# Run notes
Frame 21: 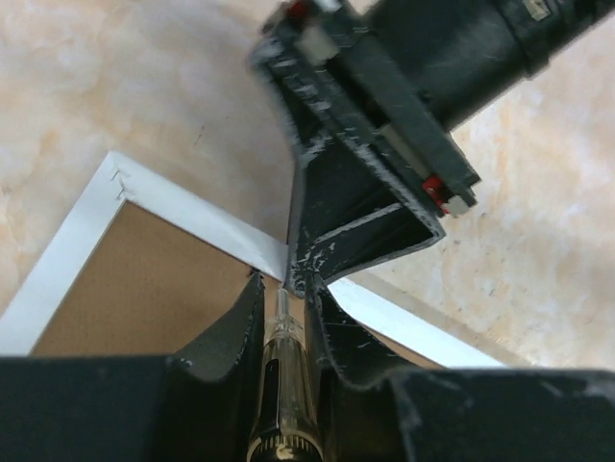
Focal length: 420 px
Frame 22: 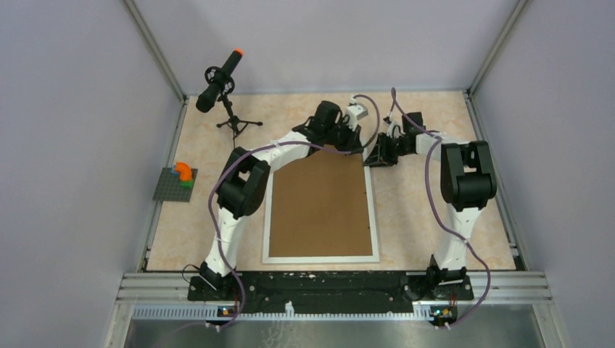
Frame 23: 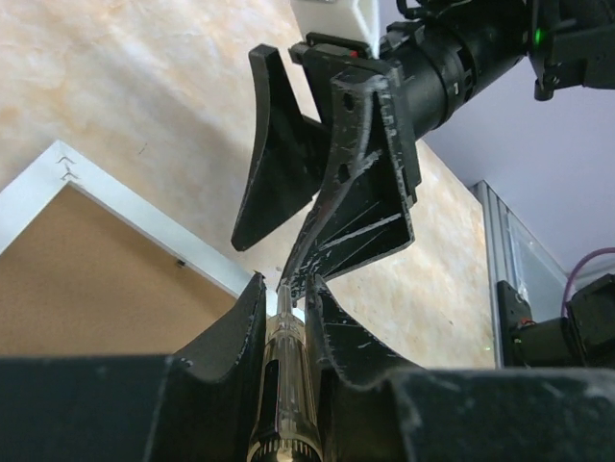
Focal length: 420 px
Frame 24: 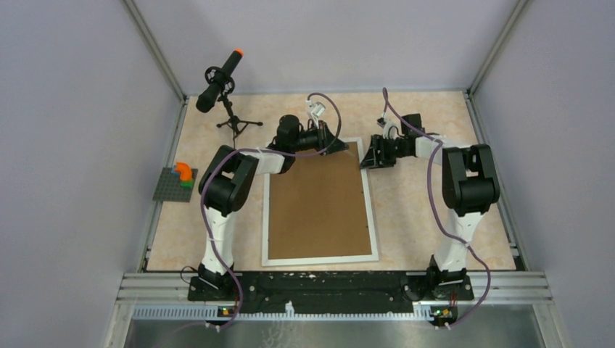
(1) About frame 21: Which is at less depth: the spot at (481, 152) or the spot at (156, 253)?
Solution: the spot at (156, 253)
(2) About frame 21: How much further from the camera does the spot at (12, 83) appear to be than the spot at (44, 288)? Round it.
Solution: 3 cm
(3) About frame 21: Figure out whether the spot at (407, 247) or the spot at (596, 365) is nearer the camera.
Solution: the spot at (407, 247)
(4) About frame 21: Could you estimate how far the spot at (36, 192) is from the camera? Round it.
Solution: 20 cm
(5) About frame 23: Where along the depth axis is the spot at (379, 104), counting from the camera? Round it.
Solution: 17 cm
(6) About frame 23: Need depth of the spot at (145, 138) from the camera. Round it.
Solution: 28 cm
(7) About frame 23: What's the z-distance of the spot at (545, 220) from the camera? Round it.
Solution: 76 cm
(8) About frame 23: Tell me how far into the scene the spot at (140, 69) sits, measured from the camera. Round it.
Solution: 30 cm
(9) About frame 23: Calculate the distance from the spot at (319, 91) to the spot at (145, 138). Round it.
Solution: 13 cm
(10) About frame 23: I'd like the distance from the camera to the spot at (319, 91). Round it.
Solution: 22 cm
